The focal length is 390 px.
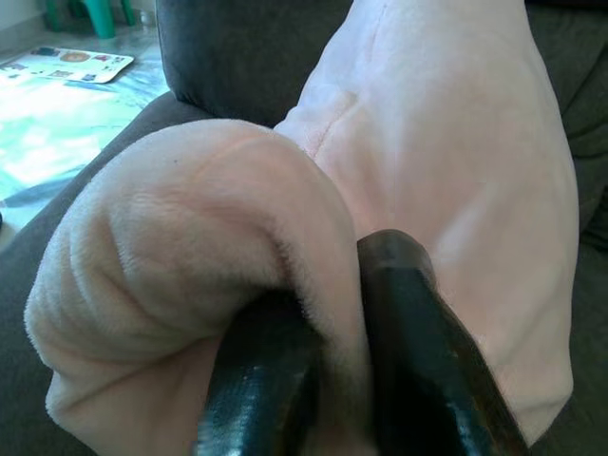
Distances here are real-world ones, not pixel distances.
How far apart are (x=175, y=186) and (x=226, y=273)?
1.6 centimetres

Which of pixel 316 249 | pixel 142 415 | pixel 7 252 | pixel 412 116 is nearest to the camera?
pixel 316 249

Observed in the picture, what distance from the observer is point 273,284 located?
0.062 metres

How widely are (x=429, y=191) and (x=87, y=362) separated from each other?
9.7cm

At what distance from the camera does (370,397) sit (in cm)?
6.3

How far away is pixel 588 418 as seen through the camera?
0.349m

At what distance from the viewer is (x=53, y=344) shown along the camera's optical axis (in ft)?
0.269

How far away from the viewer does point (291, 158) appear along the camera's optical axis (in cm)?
6.8

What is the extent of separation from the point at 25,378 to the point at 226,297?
22.7 cm

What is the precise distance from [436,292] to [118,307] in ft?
0.184

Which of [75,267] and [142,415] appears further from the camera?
[142,415]

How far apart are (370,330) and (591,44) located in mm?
603

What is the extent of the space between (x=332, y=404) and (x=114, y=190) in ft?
0.166

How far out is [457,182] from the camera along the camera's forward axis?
0.378 ft

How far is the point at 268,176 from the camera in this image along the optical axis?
0.204 feet

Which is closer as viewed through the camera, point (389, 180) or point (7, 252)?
point (389, 180)

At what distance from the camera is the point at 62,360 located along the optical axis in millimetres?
84

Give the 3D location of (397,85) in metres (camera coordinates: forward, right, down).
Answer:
(0.139, 0.033, -0.050)

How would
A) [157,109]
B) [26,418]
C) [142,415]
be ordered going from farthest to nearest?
1. [157,109]
2. [26,418]
3. [142,415]

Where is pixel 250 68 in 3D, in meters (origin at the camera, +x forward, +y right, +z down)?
(0.456, -0.068, -0.185)

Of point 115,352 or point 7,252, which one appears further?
point 7,252

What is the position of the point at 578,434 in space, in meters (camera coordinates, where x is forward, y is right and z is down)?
(0.336, 0.239, 0.187)

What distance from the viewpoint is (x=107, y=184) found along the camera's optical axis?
6.5cm
